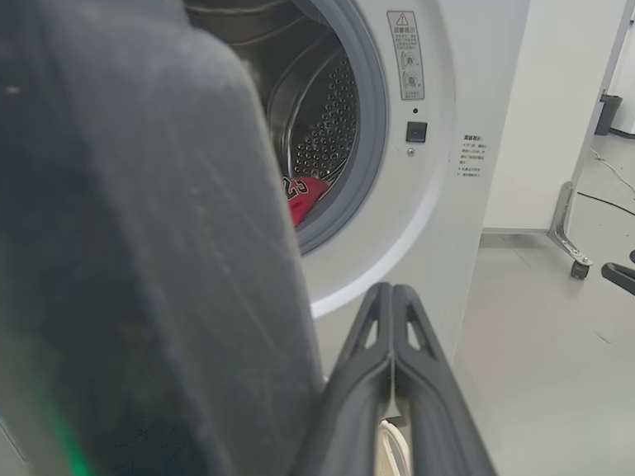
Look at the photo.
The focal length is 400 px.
> Report the depth value at the spot at pixel column 414, row 50. Measure in inches. No need to be exact. Leave out the unit.
15
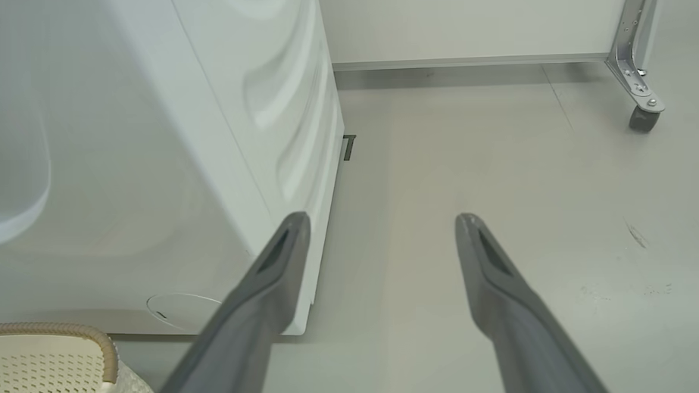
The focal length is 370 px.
> Report the depth value at the spot at pixel column 440, row 214. Measure in inches. No need to be exact. Leave out the unit.
24
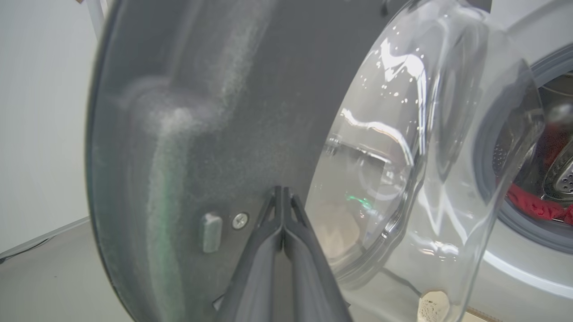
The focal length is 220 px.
> Report the depth value at the spot at pixel column 496, row 252. Measure in inches. No need to be exact. Leave out the unit.
16
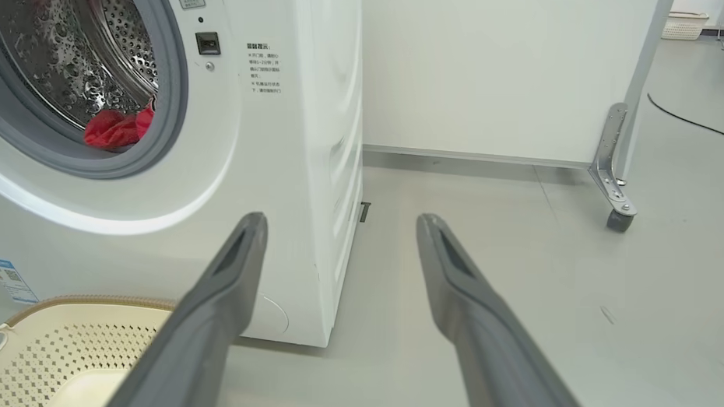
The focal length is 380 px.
> Report the depth value at the spot at pixel column 328, row 394. Measure in inches. No need to be exact. Leave out the unit.
21
